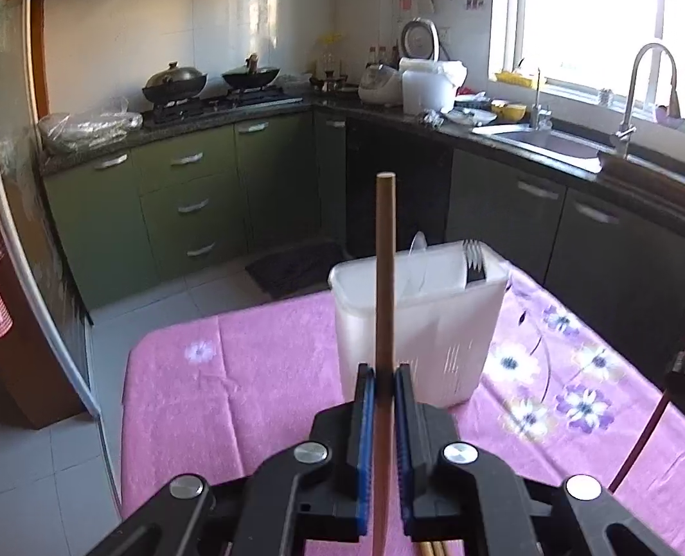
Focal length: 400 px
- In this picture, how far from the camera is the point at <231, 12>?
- around 178.8cm
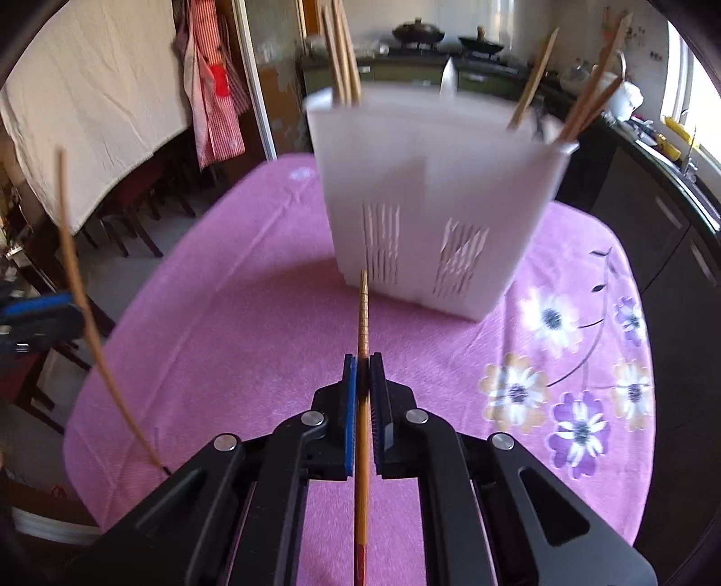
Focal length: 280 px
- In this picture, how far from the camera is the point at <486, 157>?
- around 10.8cm
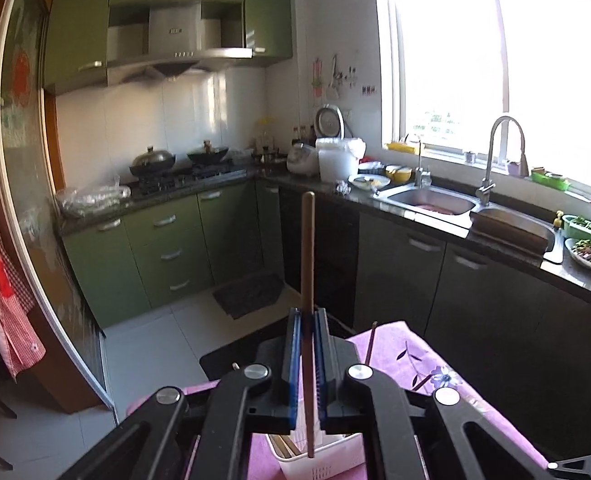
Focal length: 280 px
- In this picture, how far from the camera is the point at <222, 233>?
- around 179.4cm
